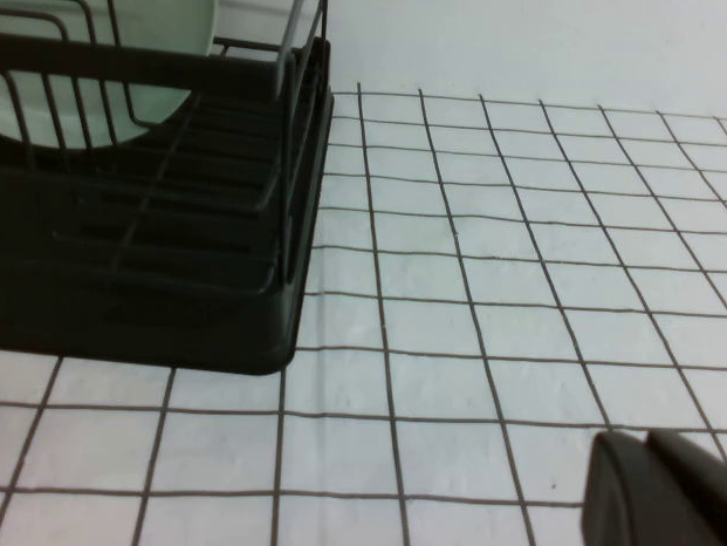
### Quick sanity check: the spot at pixel (210,354) more than 73 centimeters out from the camera? Write 1 for yes and 0 for no.
0

### Of the spot at pixel (655,497) and the rack near (163,265), is the latter farther from the camera? Write 1 for yes and 0 for no.
1

### Which is closer to the camera if you compare the spot at pixel (480,188) and the spot at pixel (340,381)?
The spot at pixel (340,381).

### How long would a straight line from the rack near (163,265) to the spot at pixel (480,188) be?
Around 24.9 centimeters.

### Give me the range from the camera to the spot at pixel (45,137).
Around 41.5 centimeters.

### What's the z-distance of the spot at pixel (536,211) from the camera?
Around 49.1 centimeters.

### If you stretched a string from the spot at pixel (536,211) straight to the spot at pixel (601,272), how long would it be?
Around 6.7 centimeters.

### How much distance separates the camera from the spot at pixel (601,272)?
Around 44.8 centimeters.

